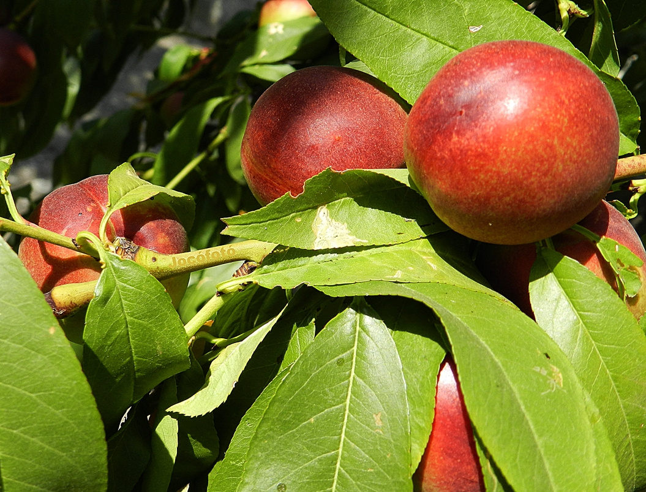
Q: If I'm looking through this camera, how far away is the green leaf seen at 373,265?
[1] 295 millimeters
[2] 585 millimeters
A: 1
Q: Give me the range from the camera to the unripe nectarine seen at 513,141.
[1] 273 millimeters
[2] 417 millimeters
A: 1
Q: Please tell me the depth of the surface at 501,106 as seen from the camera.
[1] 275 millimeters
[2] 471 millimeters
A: 1
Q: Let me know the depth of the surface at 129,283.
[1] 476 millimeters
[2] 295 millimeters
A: 2
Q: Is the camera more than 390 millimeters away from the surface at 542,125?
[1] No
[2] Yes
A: 1
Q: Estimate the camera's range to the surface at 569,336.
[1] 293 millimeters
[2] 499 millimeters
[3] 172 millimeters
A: 1
